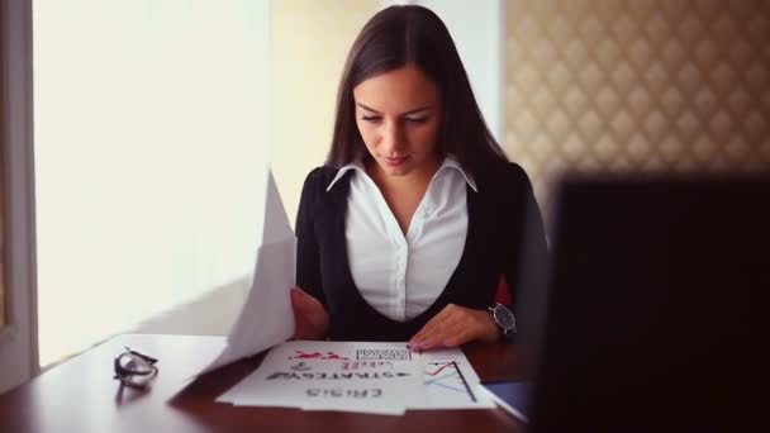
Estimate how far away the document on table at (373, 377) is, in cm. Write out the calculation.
Edge pixels: (216, 399), (491, 398)
Physical size ≈ 35.3 cm
Size in pixels = √((491 − 216)² + (399 − 398)²) = 275 px
Focal length ≈ 640 px
Depth = focal length × physical size ÷ size in pixels = 640 × 35.3 ÷ 275 = 82.2 cm
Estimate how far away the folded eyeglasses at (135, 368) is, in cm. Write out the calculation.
Edge pixels: (113, 368), (157, 368)
Physical size ≈ 6.1 cm
Size in pixels = 157 − 113 = 44 px
Depth = focal length × physical size ÷ size in pixels = 640 × 6.1 ÷ 44 = 88.7 cm
